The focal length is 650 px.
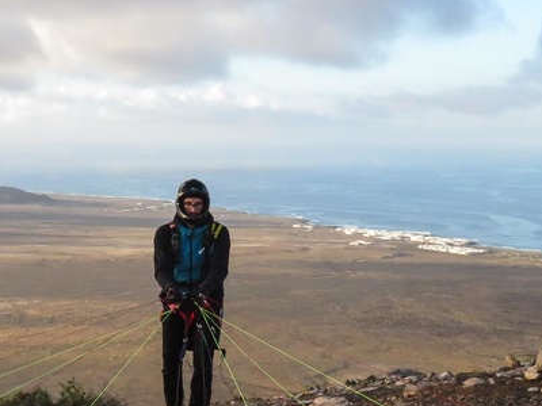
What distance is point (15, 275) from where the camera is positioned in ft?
115

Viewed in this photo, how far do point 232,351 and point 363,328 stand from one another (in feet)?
25.8

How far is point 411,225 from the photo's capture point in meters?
80.8

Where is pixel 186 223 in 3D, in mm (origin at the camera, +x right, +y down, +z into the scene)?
(-810, 204, 6161)

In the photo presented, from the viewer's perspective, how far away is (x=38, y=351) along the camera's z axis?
2002 cm

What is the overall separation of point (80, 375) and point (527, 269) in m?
32.1

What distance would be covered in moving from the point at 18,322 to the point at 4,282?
9.33 m

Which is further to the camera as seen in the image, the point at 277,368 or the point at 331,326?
the point at 331,326

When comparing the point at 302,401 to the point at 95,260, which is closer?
the point at 302,401

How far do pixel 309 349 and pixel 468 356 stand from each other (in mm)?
5224

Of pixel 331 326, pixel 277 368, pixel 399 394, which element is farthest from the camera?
pixel 331 326

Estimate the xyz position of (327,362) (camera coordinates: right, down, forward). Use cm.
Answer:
(181, 522, 2135)

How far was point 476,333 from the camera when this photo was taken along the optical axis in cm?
2667

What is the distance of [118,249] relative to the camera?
1876 inches

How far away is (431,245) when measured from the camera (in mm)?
55820

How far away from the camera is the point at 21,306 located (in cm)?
2769

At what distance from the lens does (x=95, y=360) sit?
1895cm

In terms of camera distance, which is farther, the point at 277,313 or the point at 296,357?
the point at 277,313

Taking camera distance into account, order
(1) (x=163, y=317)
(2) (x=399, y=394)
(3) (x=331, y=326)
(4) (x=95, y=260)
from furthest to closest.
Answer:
1. (4) (x=95, y=260)
2. (3) (x=331, y=326)
3. (2) (x=399, y=394)
4. (1) (x=163, y=317)

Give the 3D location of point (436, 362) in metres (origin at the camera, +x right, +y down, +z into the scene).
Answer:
(5.30, 5.21, 21.76)

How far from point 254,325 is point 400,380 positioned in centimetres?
1746

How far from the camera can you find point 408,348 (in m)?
23.7

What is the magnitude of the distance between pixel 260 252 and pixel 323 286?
13.4 metres
